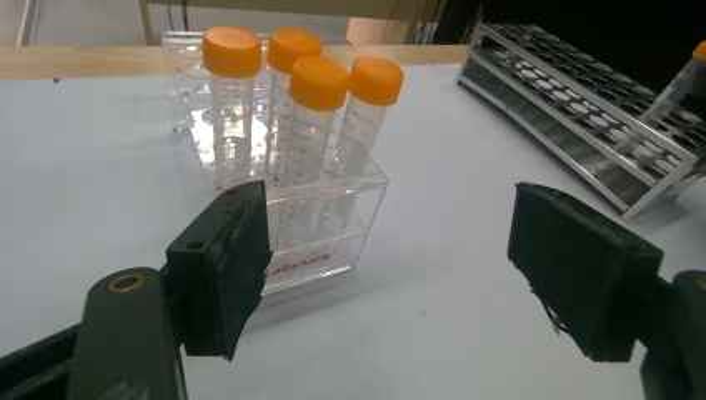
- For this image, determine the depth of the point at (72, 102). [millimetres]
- 269 millimeters
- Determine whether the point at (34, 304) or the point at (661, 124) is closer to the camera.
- the point at (34, 304)
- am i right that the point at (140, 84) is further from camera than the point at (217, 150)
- yes
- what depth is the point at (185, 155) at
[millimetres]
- 256 millimeters
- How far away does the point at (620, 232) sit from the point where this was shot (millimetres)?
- 72 millimeters
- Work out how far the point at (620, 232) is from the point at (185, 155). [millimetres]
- 254 millimeters
